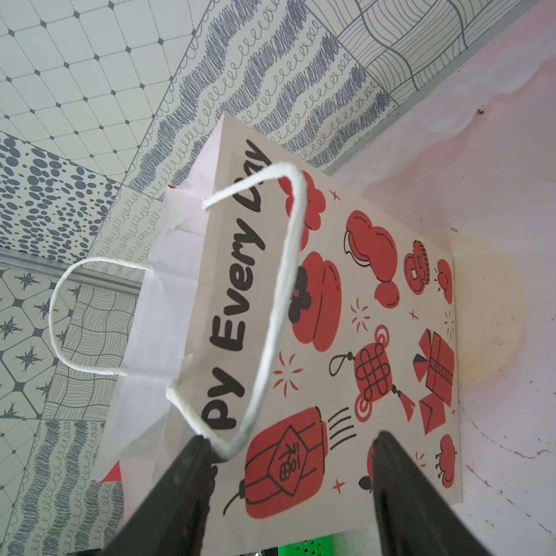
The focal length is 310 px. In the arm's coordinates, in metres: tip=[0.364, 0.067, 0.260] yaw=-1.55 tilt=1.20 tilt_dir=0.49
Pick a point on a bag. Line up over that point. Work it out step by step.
Bag: at (367, 340)
Where the gripper would land: (536, 459)
Error right in the picture ≈ -0.043 m
Error up in the picture ≈ 0.067 m
Picture right, in the arm's axes = (cos(yaw), sin(yaw)) = (cos(-1.55), sin(-1.55)) = (0.021, -1.000)
Picture up, in the arm's axes = (-sin(yaw), cos(yaw)) = (1.000, 0.021)
Move = error right · picture right + error up · picture up = -0.043 · (0.021, -1.000) + 0.067 · (1.000, 0.021) = (0.066, 0.044) m
Target = tip + move = (0.364, 0.067) + (0.066, 0.044) = (0.430, 0.111) m
Distance to move = √(0.066² + 0.044²) = 0.079 m
Lined up before the move (within 0.02 m)? 0.079 ≥ 0.02, so no
